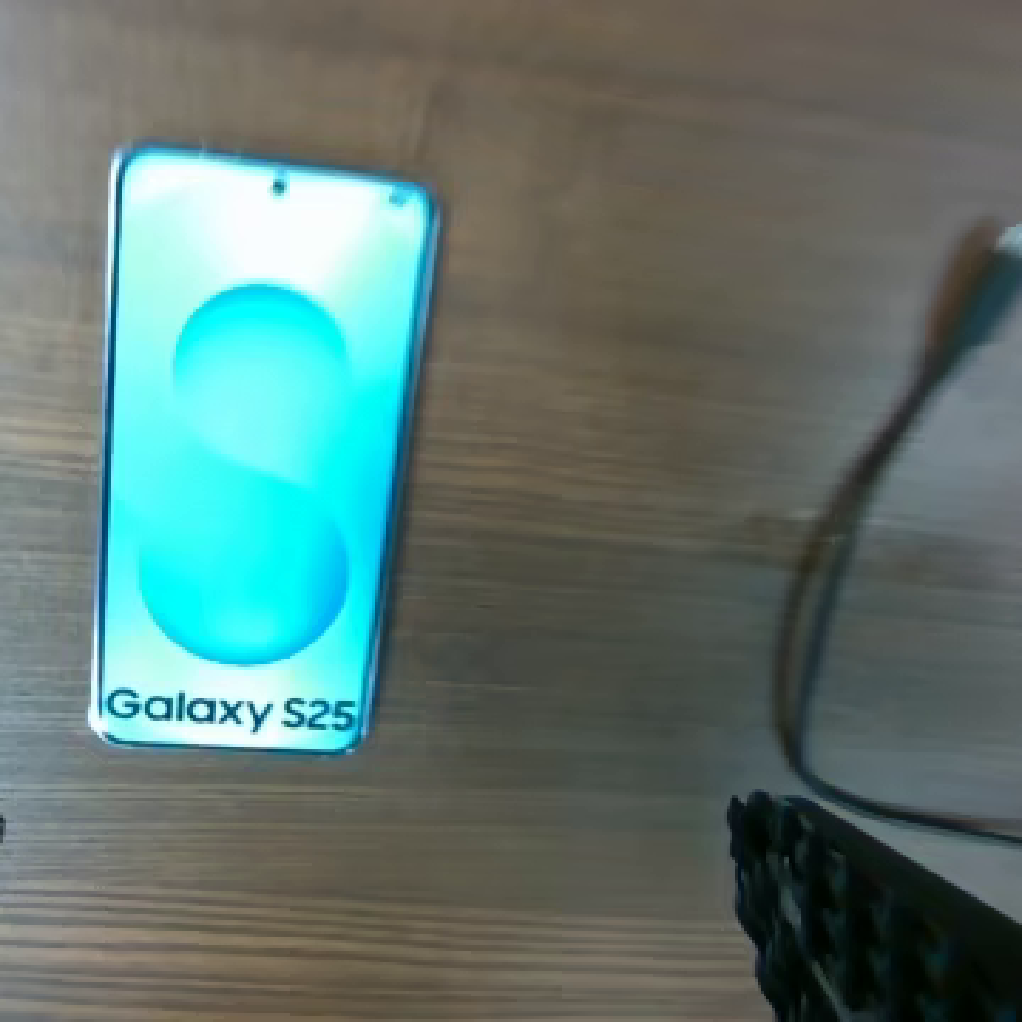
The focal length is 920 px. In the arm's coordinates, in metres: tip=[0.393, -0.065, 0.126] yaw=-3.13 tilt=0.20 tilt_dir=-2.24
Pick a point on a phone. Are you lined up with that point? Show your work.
Phone: at (262, 455)
Going straight down, the gripper lands at: (309, 491)
Gap right in the image ≈ -0.011 m
Gap up in the image ≈ 0.009 m
Image right, in the arm's axes = (cos(yaw), sin(yaw)) = (cos(-3.13), sin(-3.13)) = (-1.000, -0.012)
Image up, in the arm's axes = (-sin(yaw), cos(yaw)) = (0.012, -1.000)
Move = gap right · image right + gap up · image up = -0.011 · (-1.000, -0.012) + 0.009 · (0.012, -1.000) = (0.011, -0.009) m
Target = tip + move = (0.393, -0.065) + (0.011, -0.009) = (0.404, -0.074) m
Distance to move = √(0.011² + (-0.009)²) = 0.014 m
Lined up (within 0.02 m)? 0.014 < 0.02, so yes
